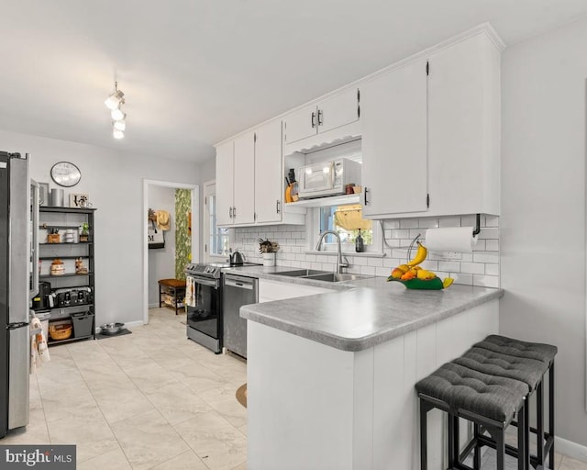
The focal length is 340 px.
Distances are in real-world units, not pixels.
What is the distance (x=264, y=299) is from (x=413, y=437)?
1862 millimetres

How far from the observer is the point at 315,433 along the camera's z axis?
1.23m

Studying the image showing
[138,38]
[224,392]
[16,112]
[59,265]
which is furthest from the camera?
[59,265]

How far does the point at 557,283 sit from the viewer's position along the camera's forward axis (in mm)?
2002

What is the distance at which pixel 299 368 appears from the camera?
1.29m

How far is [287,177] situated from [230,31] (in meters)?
1.55

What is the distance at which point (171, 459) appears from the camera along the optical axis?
75.2 inches

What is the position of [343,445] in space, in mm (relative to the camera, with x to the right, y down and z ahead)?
(165, 695, 1137)

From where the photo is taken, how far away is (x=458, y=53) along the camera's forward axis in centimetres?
212

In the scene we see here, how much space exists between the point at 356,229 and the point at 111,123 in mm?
2797

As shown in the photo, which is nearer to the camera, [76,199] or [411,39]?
[411,39]

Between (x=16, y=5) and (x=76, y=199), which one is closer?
(x=16, y=5)

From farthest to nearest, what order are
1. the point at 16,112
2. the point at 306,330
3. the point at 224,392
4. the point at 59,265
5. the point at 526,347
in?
the point at 59,265 → the point at 16,112 → the point at 224,392 → the point at 526,347 → the point at 306,330

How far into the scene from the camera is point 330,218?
347cm

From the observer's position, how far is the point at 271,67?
8.16ft

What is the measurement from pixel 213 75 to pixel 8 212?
64.0 inches

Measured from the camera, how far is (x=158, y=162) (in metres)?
5.01

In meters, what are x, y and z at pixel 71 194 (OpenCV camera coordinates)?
(-2.73, -0.50, 4.25)

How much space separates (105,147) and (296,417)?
4469 millimetres

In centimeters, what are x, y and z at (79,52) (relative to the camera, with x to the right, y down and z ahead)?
(-139, -118, 224)

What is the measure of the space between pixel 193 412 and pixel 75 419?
775 mm

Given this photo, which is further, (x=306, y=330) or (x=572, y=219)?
(x=572, y=219)

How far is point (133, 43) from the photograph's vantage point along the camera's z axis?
7.06 feet
